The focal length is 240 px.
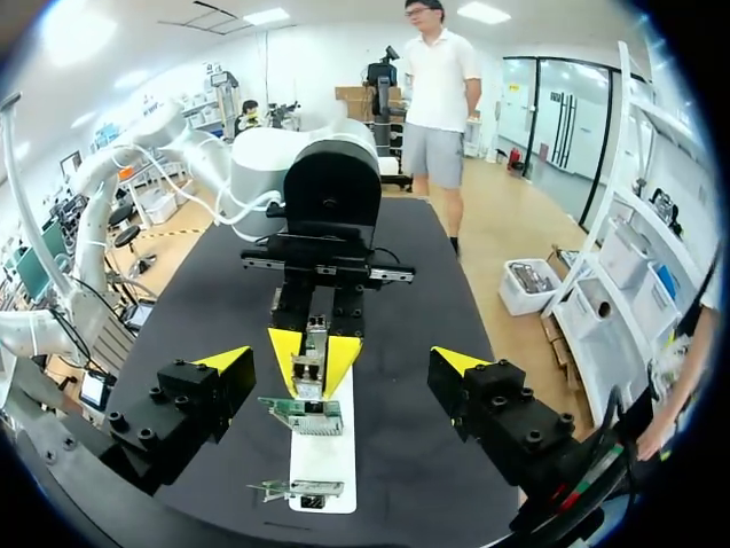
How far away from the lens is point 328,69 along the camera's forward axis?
2.38 m

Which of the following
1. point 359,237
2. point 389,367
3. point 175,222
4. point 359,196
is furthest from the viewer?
point 175,222

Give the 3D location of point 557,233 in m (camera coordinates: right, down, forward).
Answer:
(2.046, -0.403, 1.931)

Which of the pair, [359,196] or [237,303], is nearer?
[359,196]

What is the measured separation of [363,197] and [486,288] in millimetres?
1500

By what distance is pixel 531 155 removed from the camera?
286.2cm

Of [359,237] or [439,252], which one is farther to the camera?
[439,252]

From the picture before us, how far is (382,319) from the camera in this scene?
1.315 ft

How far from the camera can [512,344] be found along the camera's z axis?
113.2 cm

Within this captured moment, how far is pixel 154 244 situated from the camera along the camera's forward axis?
1.84 m

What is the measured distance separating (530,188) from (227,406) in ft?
12.54

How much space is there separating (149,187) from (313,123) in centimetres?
307.4

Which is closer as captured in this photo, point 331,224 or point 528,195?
point 331,224

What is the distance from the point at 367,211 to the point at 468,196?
8.430 feet

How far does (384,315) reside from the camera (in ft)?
1.33

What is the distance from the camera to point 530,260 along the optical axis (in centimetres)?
132.9

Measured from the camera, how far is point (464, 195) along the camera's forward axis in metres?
2.37

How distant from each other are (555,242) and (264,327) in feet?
8.27

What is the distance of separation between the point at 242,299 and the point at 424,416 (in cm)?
37.6

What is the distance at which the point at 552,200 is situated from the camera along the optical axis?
2.53 meters

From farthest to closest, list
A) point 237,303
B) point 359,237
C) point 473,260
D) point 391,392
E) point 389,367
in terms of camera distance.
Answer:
1. point 473,260
2. point 237,303
3. point 389,367
4. point 391,392
5. point 359,237

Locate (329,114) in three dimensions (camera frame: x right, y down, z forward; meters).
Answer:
(-0.472, -2.261, 2.856)

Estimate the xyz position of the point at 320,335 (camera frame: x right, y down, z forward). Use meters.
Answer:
(-0.040, 0.056, 0.211)
